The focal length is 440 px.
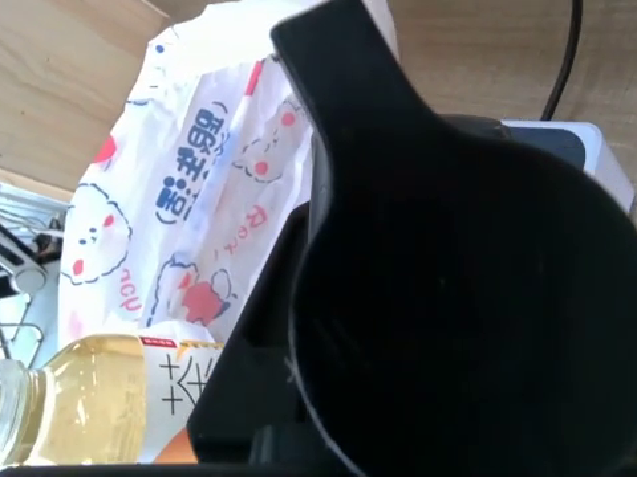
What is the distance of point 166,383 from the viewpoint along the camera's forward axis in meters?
0.187

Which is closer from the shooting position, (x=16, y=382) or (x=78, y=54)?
(x=16, y=382)

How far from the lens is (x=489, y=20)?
26.3 centimetres

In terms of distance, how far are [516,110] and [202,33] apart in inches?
7.72

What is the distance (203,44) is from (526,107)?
204 mm

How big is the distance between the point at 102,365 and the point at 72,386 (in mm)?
13

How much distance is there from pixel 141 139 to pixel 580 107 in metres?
0.303

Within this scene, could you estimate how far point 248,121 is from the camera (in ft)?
1.129

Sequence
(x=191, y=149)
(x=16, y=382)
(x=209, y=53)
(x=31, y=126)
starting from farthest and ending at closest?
1. (x=31, y=126)
2. (x=191, y=149)
3. (x=209, y=53)
4. (x=16, y=382)

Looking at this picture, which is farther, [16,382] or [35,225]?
[35,225]

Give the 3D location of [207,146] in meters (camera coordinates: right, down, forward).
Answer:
(-0.090, -0.076, 0.361)

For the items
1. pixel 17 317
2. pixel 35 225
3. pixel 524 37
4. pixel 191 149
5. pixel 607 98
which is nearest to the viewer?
pixel 607 98

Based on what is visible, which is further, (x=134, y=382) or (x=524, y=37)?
(x=524, y=37)

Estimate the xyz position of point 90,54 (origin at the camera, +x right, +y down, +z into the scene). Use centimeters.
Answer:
(-31.9, -26.0, 62.8)

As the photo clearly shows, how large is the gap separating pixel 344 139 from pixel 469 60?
23.2cm

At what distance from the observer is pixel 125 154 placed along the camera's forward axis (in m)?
0.341

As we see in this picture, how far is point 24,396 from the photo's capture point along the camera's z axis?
0.160 m

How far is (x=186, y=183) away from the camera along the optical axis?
0.370 metres

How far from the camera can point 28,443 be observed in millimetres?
158

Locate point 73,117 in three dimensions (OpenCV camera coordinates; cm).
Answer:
(-34.8, -17.4, 64.0)

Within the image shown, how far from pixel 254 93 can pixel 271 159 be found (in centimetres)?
5.5

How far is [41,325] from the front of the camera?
264.0 cm

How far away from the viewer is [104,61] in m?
0.639
